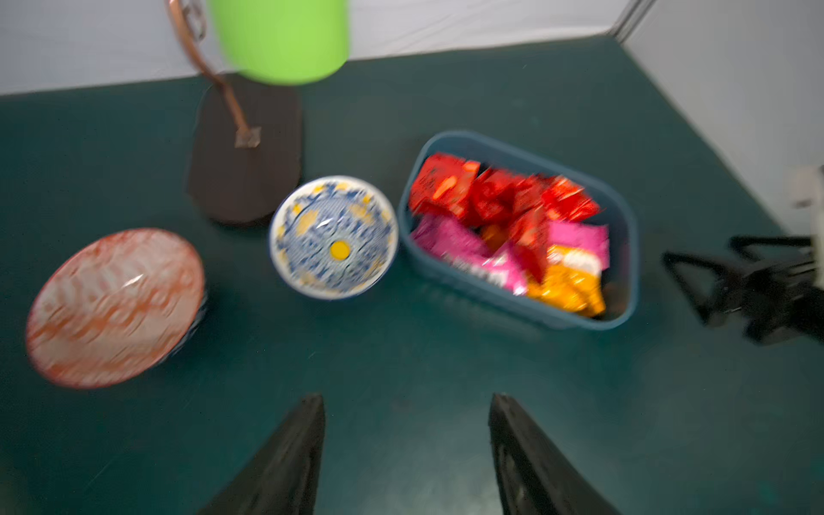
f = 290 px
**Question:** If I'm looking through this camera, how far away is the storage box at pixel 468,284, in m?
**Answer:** It's 0.285 m away.

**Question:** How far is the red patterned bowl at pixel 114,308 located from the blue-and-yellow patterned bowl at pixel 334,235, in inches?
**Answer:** About 7.9 in, straight-line.

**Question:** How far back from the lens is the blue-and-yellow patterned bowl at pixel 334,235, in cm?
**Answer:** Looks like 31.3 cm.

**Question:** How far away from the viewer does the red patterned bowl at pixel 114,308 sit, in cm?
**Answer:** Its depth is about 25.7 cm.

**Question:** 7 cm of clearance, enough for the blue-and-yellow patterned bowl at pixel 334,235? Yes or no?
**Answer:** no

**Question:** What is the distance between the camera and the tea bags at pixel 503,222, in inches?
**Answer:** It's 12.8 in away.

